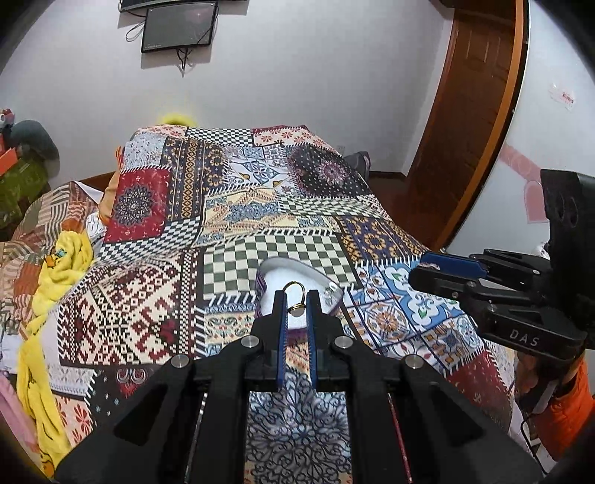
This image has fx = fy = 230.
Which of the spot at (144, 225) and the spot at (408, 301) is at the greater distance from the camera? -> the spot at (144, 225)
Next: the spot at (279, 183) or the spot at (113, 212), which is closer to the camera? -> the spot at (113, 212)
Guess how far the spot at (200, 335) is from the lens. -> 213 mm
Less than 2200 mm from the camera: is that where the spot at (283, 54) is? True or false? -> true
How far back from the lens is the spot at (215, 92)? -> 1086 mm
